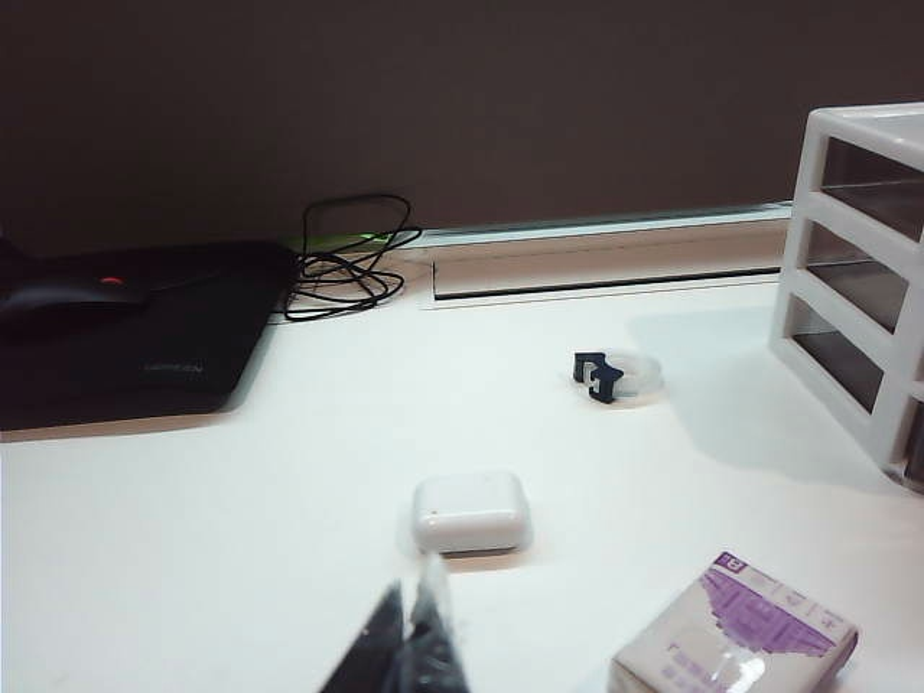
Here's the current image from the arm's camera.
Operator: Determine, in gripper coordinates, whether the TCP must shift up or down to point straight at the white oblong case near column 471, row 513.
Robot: down
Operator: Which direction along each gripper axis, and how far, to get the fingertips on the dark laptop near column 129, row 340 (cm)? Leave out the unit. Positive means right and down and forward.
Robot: (-24.2, 14.5, 35.0)
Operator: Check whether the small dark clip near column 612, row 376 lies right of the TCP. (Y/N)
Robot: Y
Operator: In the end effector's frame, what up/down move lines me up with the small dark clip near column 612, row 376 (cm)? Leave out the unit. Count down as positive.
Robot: 13.7
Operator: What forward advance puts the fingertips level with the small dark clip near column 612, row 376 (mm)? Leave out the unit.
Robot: 290
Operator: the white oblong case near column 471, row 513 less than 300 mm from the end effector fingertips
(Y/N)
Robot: Y
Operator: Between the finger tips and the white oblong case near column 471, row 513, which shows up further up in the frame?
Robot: the white oblong case near column 471, row 513
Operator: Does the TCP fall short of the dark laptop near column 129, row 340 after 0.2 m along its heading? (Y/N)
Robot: Y
